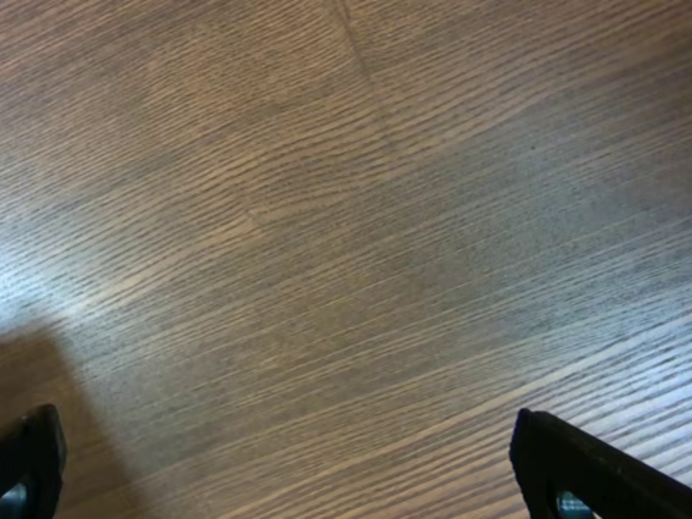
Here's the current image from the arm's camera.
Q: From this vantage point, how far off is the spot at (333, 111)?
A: That's 220 millimetres.
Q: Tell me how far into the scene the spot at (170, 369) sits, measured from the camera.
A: The camera is 223 millimetres from the spot at (170, 369).
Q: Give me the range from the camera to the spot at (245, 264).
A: I'd say 222 millimetres.
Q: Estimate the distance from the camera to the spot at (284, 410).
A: 229 millimetres.
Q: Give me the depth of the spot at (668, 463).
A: 246 millimetres or so.
